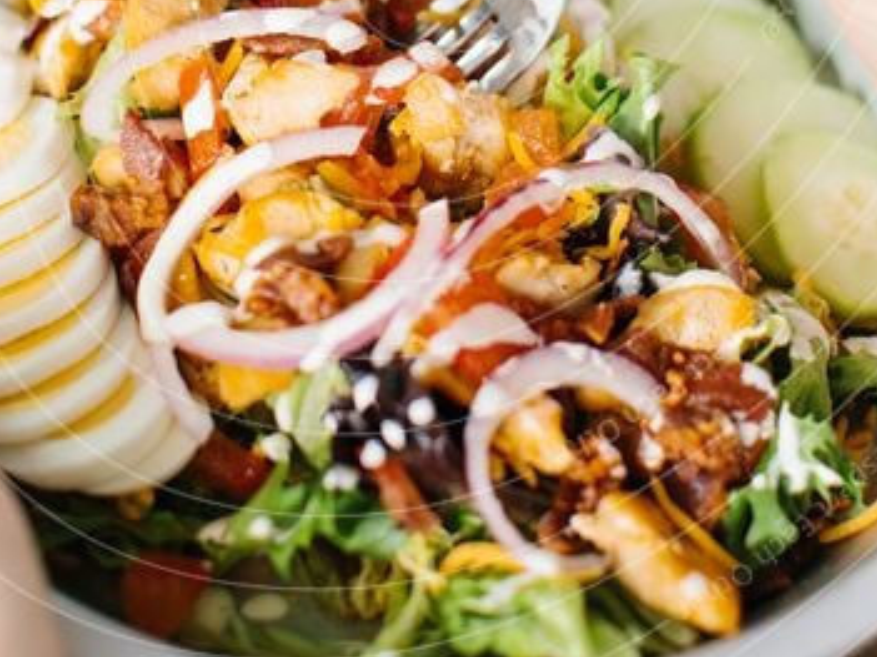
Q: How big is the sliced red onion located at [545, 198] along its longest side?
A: Around 68 mm.
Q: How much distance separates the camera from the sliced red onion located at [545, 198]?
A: Around 592 mm.
